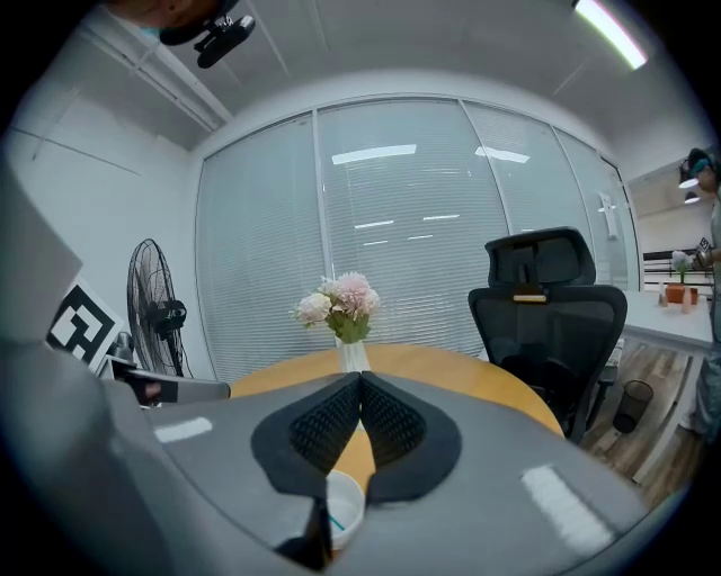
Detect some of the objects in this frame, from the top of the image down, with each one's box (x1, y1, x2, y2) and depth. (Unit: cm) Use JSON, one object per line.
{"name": "pink flower bouquet", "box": [293, 272, 380, 344], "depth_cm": 28.2}
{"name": "white flower vase", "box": [338, 341, 370, 372], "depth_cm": 31.9}

